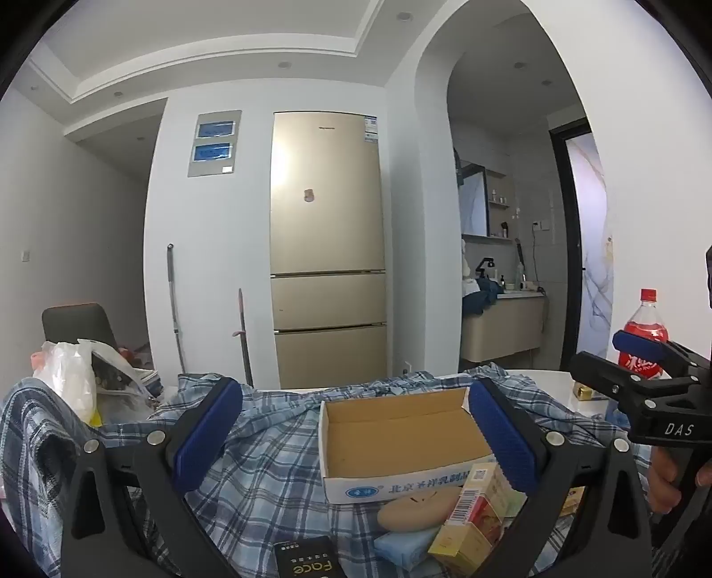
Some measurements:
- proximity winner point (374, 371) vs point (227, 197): point (374, 371)
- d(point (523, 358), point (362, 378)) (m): 1.66
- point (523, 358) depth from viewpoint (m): 2.07
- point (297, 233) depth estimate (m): 1.16
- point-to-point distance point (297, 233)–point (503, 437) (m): 1.18
